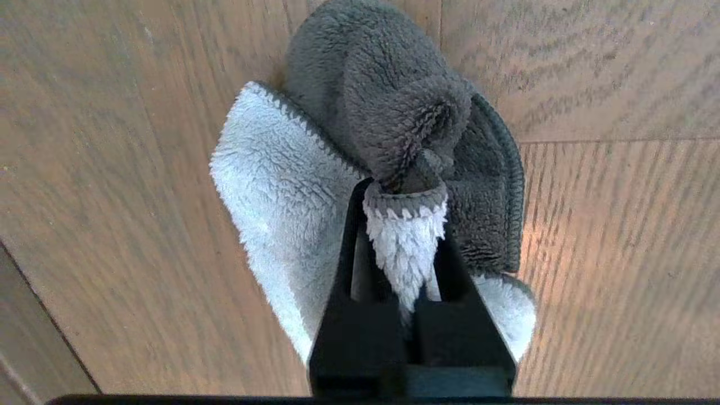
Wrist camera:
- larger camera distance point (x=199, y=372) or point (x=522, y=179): Point (x=199, y=372)
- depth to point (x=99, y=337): 23 cm
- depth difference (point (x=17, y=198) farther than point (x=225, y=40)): 5 cm
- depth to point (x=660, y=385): 20 cm
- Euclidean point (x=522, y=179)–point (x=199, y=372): 23 cm
